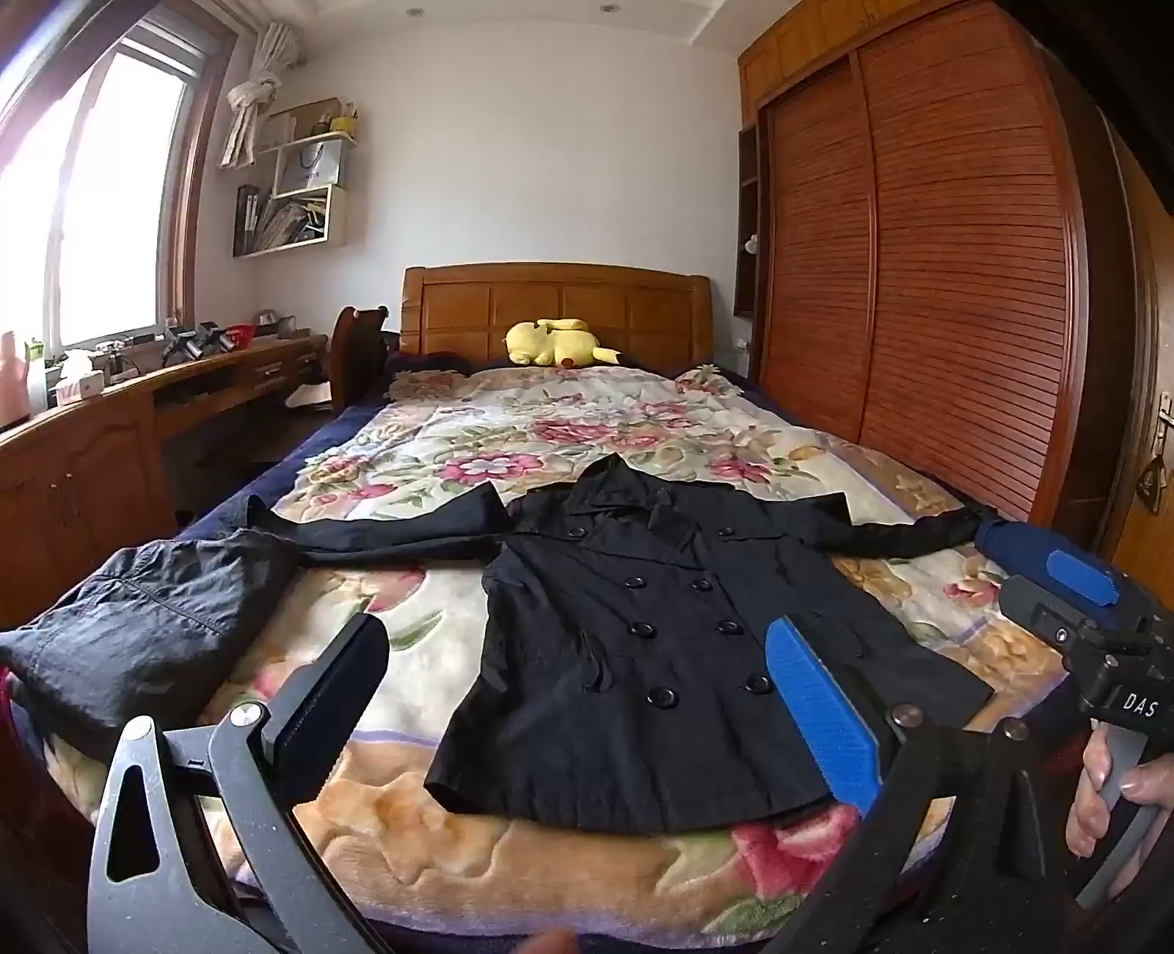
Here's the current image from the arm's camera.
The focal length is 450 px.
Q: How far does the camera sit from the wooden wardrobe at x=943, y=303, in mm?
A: 751 mm.
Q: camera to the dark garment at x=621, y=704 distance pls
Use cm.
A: It's 32.7 cm away.
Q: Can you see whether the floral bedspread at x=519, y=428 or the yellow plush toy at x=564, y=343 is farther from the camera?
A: the yellow plush toy
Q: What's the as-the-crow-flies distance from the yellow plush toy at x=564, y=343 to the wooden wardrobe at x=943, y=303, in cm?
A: Roughly 139.1 cm.
